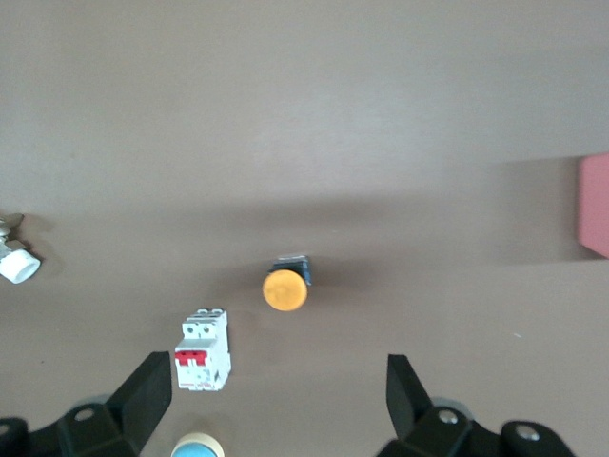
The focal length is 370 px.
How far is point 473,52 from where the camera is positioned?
36.7 cm

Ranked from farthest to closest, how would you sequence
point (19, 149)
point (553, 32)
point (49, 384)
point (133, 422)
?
point (49, 384) → point (19, 149) → point (553, 32) → point (133, 422)

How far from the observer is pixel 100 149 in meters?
0.404

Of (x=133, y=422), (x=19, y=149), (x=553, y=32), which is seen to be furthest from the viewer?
(x=19, y=149)

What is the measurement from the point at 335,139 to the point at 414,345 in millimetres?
246

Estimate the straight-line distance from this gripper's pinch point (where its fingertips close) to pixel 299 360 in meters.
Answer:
0.280

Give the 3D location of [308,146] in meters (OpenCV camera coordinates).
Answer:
(0.002, -0.089, 0.391)

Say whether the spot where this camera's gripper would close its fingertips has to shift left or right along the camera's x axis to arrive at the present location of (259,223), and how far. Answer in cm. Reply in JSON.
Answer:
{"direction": "left", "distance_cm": 4.2}

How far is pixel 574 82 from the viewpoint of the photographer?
367 mm

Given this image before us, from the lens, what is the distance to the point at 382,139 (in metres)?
0.385

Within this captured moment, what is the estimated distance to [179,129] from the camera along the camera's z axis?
0.396 m

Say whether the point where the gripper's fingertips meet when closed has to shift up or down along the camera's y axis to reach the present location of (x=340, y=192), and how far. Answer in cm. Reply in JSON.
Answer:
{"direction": "up", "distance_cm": 10.0}

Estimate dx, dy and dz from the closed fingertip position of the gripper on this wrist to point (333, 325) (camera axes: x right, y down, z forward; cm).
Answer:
(4.1, 4.9, 25.6)

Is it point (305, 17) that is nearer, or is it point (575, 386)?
point (305, 17)

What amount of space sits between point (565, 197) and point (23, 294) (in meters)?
0.625

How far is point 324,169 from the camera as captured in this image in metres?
0.394

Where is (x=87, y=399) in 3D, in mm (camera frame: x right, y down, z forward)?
(-273, 211, 453)

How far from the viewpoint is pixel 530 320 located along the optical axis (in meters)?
0.406

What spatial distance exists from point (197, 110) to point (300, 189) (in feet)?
0.453

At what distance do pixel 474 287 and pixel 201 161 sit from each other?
329mm

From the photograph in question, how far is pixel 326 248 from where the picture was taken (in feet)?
1.334

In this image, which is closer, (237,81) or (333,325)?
(237,81)

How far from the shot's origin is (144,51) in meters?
0.385

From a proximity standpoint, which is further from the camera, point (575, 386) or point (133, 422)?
point (575, 386)

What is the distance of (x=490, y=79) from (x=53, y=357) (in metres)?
0.590

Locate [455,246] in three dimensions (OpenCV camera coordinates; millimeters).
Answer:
(161, 17, 398)

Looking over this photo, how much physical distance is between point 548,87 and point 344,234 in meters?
0.254
